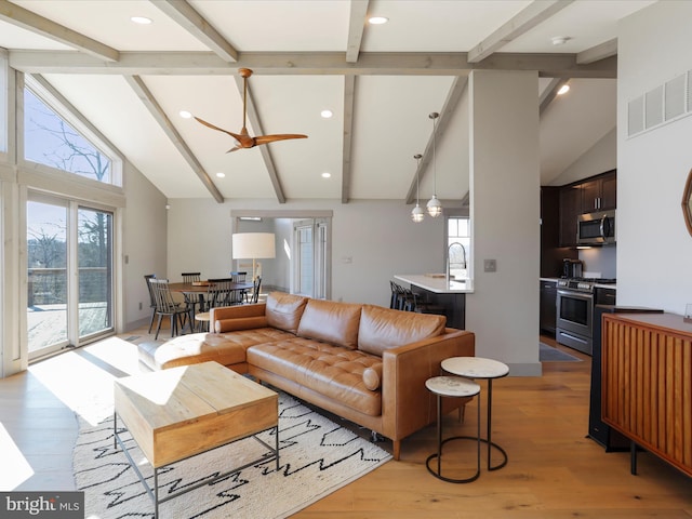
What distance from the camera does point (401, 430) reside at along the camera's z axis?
85.9 inches

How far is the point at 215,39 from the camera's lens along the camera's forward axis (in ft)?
10.8

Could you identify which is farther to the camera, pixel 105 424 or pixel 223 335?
pixel 223 335

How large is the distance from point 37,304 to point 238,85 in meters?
3.56

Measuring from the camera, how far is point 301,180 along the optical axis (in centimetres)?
674

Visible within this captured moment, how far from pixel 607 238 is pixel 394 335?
148 inches

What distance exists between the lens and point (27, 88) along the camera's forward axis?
422 centimetres

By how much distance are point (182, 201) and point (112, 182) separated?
1659 mm

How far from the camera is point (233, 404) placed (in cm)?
195

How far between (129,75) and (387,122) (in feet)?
10.7

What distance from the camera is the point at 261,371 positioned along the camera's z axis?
3.17 metres

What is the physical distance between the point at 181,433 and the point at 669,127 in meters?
3.56

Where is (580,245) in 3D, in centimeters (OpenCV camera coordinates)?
(350, -20, 538)

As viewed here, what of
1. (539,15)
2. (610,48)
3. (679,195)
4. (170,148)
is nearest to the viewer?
(679,195)

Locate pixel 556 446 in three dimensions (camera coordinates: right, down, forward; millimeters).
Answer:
(1400, 1241, 2395)

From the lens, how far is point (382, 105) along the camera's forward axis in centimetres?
483

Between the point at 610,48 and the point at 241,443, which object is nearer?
the point at 241,443

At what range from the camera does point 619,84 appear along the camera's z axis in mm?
2912

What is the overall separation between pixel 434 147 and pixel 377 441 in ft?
14.4

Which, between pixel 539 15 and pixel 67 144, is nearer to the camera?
pixel 539 15

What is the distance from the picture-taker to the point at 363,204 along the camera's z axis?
743 cm

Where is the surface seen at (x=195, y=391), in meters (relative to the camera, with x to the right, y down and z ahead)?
(-0.89, 0.78, 2.13)

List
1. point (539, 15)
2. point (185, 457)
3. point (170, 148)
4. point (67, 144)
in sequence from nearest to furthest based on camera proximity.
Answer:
1. point (185, 457)
2. point (539, 15)
3. point (67, 144)
4. point (170, 148)
